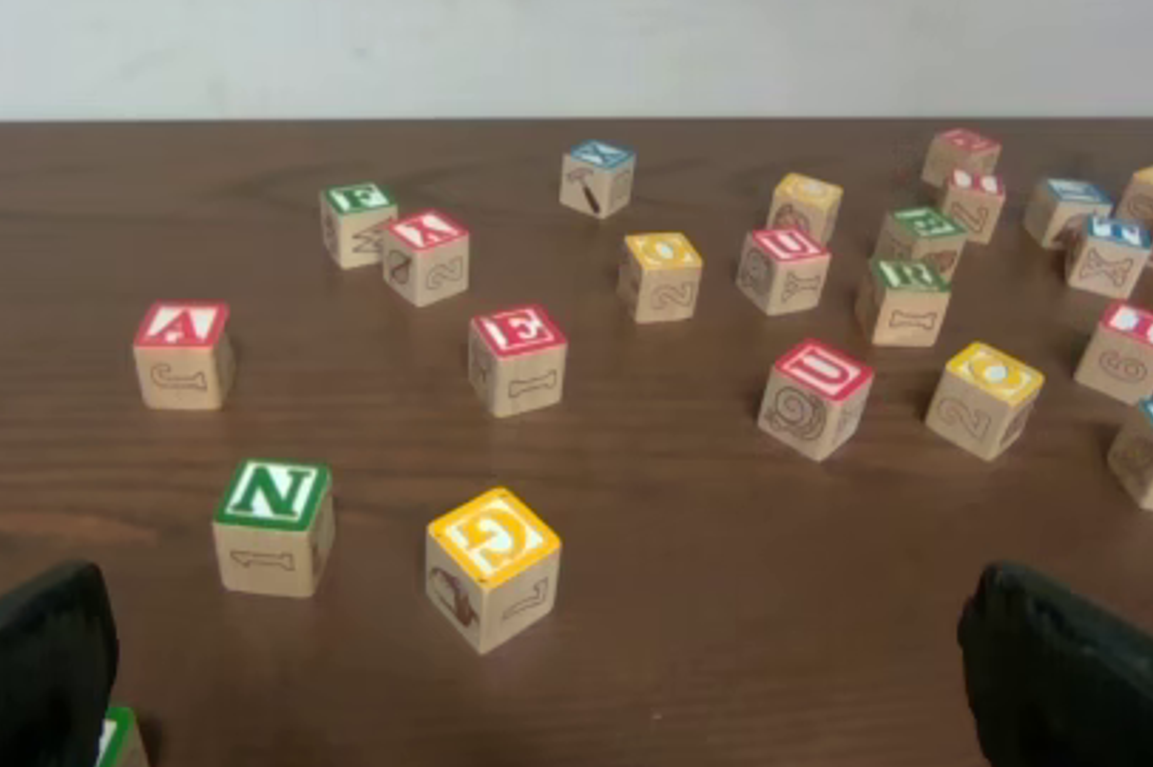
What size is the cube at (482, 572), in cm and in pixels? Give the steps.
Real size ~ 4.4 cm
Edge pixels: (433, 604), (550, 529)
Apparent size = sqrt((550 - 433)**2 + (604 - 529)**2) = 139 px
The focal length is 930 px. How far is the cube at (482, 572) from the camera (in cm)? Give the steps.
Depth = focal length * real size / apparent size = 930 * 4.4 / 139 = 29.4 cm
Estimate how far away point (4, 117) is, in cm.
57.7
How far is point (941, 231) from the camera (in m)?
0.458
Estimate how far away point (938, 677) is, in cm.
27.7
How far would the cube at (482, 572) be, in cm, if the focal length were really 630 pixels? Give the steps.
Depth = focal length * real size / apparent size = 630 * 4.4 / 139 = 19.9 cm
